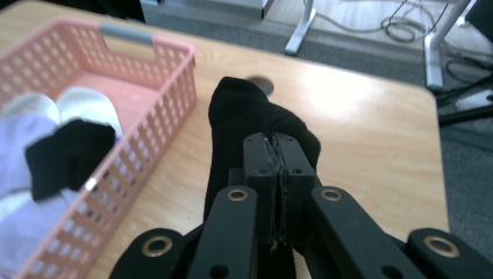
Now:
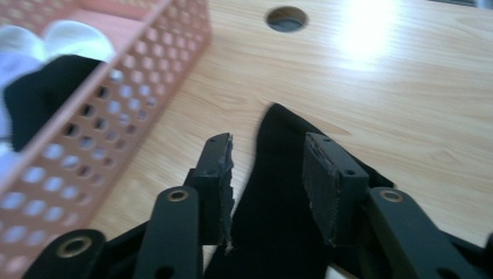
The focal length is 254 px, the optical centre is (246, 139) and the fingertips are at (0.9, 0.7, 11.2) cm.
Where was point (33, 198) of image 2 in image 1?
[65, 242]
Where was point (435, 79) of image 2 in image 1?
[366, 140]
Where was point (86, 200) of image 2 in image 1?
[97, 241]
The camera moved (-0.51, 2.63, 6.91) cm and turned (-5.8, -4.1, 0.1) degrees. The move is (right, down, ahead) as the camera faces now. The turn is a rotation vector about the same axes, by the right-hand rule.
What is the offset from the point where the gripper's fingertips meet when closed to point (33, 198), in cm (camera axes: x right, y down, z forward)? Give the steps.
Match in image 1: (65, 242)
Lens distortion: small
With the camera's turn undone = (65, 242) rotated by (5.8, 4.1, -0.1) degrees = (97, 210)
Parallax in x = 97 - 33 = 64 px
Pixels from centre = 97 - 246 = -149 px
Depth = (focal length × move right - pixels from centre × move ahead) / parallax = (254 × (-0.51) - (-149) × 6.91) / 64 = (-129.54 - (-1029.59)) / 64 = 900.05 / 64 = 14.1 cm
Right of the camera ≈ -12.0 cm
Down from the camera ≈ 3.3 cm
From the fingertips = (right, down, depth) - fingertips = (-12.0, 3.3, 14.1) - (0.9, 0.7, 11.2) = (-12.9, 2.6, 2.9) cm
Between the fingers? no
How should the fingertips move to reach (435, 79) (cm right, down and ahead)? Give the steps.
Match in image 1: (366, 140)
Lens distortion: small
With the camera's turn undone = (366, 140) rotated by (5.8, 4.1, -0.1) degrees = (390, 114)
Parallax in x = 390 - 435 = -45 px
Pixels from centre = 390 - 246 = 144 px
Depth = (focal length × move right - pixels from centre × move ahead) / parallax = (254 × (-0.51) - 144 × 6.91) / (-45) = (-129.54 - 995.04) / (-45) = -1124.58 / (-45) = 25.0 cm
Right of the camera ≈ 18.9 cm
Down from the camera ≈ -5.9 cm
From the fingertips = (right, down, depth) - fingertips = (18.9, -5.9, 25.0) - (0.9, 0.7, 11.2) = (18.0, -6.6, 13.8) cm
Between the fingers? no
